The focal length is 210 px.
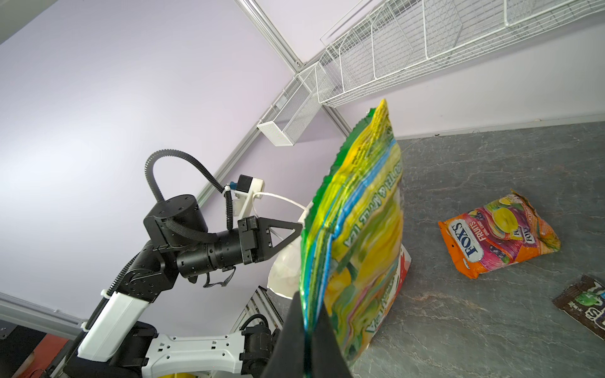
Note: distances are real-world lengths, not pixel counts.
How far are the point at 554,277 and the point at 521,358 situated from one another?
5.04 inches

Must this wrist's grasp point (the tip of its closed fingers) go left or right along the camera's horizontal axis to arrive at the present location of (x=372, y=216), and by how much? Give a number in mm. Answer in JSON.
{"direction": "right", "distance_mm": 31}

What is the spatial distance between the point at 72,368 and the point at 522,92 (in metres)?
1.018

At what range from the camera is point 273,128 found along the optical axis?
26.84 inches

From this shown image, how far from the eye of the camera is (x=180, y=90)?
664 mm

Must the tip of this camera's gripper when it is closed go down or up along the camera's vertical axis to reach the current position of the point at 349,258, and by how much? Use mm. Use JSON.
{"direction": "up", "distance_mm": 20}

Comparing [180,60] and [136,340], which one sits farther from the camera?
[180,60]

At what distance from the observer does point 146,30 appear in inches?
24.06

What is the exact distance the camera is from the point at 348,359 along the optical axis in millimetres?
105

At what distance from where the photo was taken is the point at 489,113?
554 mm

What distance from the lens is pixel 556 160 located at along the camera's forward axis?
41.9 cm

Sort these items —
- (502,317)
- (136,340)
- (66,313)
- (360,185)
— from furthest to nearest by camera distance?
(66,313)
(136,340)
(502,317)
(360,185)

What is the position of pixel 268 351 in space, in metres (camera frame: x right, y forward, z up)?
(-0.011, 0.063, -0.047)

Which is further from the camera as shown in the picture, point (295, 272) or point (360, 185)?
point (295, 272)

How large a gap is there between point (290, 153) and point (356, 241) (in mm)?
796

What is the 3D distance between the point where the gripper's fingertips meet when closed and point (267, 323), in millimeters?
651

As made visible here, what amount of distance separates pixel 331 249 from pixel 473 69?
2.096 feet

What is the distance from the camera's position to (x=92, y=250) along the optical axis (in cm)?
59.0

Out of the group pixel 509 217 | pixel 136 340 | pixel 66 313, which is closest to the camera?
pixel 509 217

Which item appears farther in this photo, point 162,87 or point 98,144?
point 162,87

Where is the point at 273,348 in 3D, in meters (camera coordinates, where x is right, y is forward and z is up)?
(-0.010, 0.065, -0.048)

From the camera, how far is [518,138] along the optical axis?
0.494 meters

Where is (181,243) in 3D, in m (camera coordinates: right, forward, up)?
(-0.186, 0.317, -0.086)

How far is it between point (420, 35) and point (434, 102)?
0.192 m

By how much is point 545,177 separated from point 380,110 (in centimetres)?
53.1

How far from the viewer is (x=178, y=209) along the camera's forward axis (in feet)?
1.019

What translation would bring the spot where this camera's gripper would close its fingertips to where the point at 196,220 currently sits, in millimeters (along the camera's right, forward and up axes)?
(-166, 229, -5)
